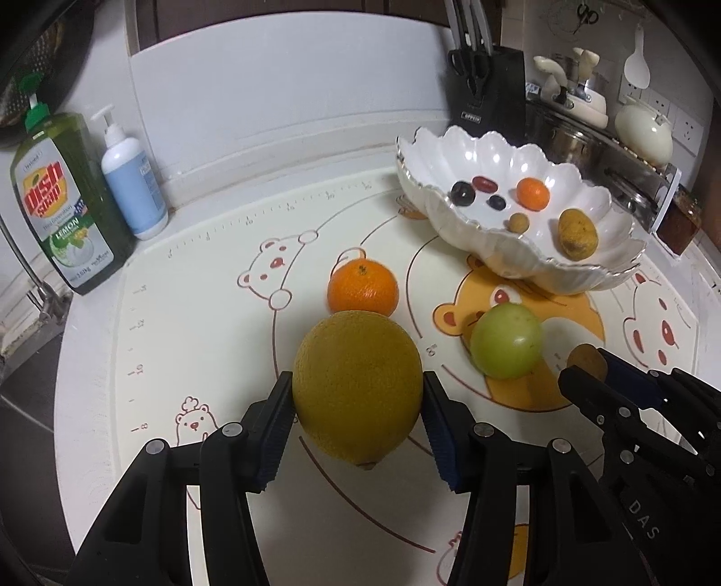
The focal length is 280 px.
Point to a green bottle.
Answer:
[62,203]

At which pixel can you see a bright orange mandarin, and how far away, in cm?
(362, 288), 16.8 cm

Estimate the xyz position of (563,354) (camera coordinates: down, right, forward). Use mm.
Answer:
(37, 160, 169)

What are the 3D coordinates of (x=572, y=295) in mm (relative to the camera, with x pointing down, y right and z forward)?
(-10, 206, 206)

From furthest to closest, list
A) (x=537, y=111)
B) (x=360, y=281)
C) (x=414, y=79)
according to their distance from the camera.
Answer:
(x=537, y=111)
(x=414, y=79)
(x=360, y=281)

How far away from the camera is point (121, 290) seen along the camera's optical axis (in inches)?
8.70

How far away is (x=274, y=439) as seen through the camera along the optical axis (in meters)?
0.080

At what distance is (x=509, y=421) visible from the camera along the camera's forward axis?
14.3cm

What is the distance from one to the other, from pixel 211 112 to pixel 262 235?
8.44 inches

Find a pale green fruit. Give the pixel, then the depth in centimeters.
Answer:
(506, 347), 13.9 centimeters

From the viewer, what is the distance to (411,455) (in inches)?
5.36

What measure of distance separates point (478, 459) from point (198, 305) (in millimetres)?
223

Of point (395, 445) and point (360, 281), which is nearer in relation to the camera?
point (395, 445)

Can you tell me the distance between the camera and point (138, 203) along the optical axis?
0.784 ft

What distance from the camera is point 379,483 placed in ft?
0.415

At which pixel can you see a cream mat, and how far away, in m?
[203, 325], 0.194 m

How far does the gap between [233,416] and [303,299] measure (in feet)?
0.327

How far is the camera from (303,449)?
0.457 ft

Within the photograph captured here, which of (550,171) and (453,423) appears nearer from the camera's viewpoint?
(453,423)

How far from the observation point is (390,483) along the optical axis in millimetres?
126

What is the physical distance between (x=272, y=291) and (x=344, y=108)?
33.6cm

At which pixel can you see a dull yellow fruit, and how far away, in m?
(355, 387), 0.089 m
